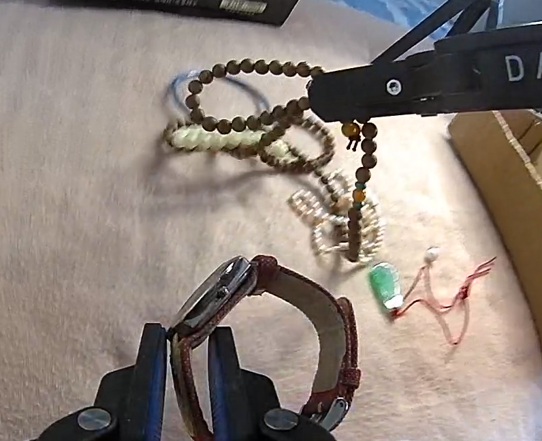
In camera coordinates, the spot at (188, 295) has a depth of 19 centimetres.
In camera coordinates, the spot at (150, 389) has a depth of 9 centimetres.
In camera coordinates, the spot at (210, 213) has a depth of 22 centimetres.
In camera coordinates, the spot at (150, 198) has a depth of 21 centimetres.
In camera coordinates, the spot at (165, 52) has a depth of 30 centimetres.
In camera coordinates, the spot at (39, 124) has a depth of 21 centimetres.
